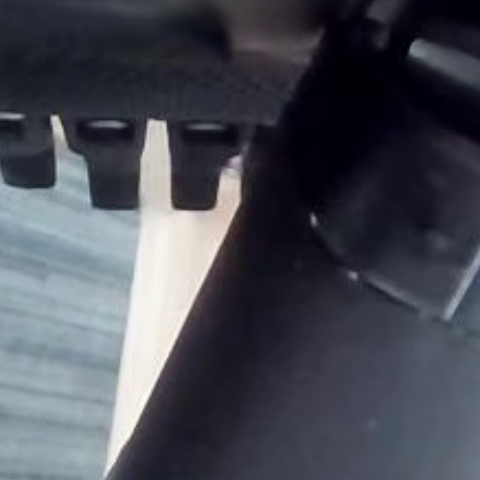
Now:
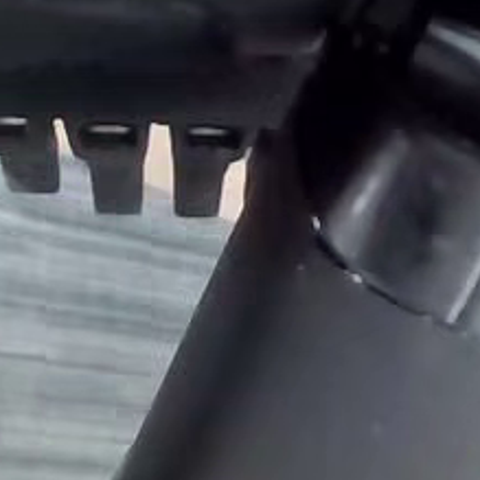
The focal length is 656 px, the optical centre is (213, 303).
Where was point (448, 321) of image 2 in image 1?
moved
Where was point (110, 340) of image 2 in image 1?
out of view
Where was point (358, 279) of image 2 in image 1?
moved
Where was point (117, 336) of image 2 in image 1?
out of view
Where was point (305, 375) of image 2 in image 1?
moved
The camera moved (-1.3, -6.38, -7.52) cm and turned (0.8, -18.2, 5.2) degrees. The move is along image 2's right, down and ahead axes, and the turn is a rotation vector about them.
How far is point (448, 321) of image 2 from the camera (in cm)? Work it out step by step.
Same point in image 1: it moved, so can't triangulate
Depth ≈ 4.9 cm
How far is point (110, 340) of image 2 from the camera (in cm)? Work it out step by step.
Same point in image 1: out of view, so can't triangulate
Depth ≈ 62.8 cm
